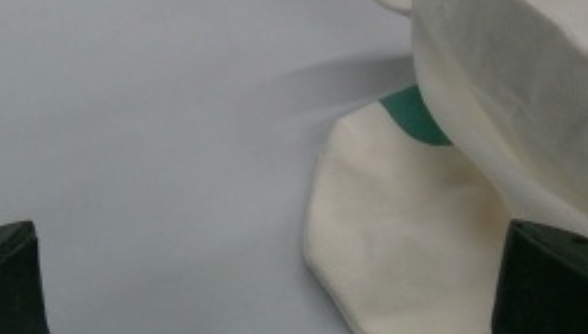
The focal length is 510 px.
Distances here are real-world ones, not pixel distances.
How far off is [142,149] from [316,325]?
81mm

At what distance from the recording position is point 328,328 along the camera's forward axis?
152 millimetres

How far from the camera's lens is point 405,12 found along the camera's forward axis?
19.3 centimetres

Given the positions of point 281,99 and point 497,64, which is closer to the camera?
point 497,64

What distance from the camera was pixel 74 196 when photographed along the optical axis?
15.5 cm

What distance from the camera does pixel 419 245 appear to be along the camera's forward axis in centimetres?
16.6

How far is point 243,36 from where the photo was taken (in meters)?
0.208

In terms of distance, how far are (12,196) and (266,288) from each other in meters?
0.085

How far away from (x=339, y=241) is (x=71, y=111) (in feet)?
0.333

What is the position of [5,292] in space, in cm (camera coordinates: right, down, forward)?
(-4.6, 2.0, 7.4)

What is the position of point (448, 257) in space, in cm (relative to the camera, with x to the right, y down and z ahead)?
(4.7, 2.9, 16.6)

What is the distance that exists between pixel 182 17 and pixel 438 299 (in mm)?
142

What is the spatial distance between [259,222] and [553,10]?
114 millimetres

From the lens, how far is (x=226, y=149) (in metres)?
0.178

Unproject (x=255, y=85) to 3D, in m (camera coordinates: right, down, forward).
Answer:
(-0.015, -0.030, 0.196)

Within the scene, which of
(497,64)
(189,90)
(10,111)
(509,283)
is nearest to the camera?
(509,283)

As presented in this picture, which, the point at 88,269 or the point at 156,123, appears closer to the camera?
the point at 88,269

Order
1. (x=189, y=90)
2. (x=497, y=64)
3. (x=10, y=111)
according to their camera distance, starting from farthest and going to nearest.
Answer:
1. (x=189, y=90)
2. (x=10, y=111)
3. (x=497, y=64)

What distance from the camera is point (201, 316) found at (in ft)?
0.474

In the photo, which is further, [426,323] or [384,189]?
[384,189]

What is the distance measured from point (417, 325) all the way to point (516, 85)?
0.232 ft

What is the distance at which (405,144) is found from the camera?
185 mm

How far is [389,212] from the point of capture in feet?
0.562
